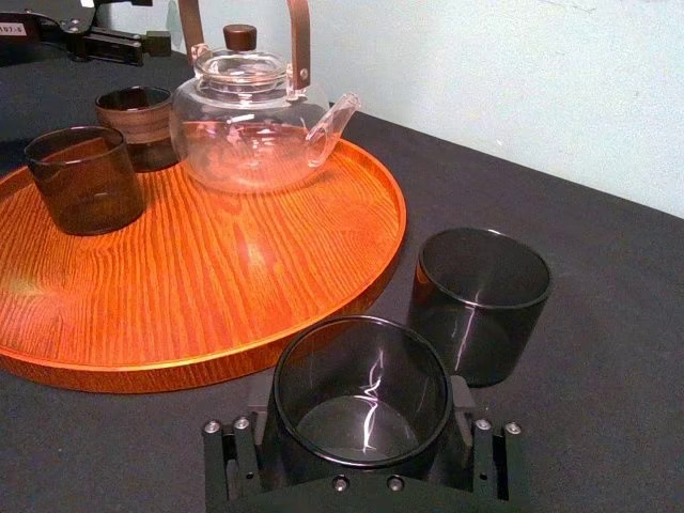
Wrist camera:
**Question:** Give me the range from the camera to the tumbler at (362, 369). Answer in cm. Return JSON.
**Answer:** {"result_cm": 19.6}

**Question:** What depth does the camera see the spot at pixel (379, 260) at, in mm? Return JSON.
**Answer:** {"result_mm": 298}

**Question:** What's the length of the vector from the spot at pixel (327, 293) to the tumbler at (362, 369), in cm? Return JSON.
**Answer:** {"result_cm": 8.2}

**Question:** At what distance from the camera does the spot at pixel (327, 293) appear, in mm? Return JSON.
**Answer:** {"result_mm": 270}

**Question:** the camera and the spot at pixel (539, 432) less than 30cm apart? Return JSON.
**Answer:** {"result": true}

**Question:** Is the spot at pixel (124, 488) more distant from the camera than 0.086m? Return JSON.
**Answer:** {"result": true}

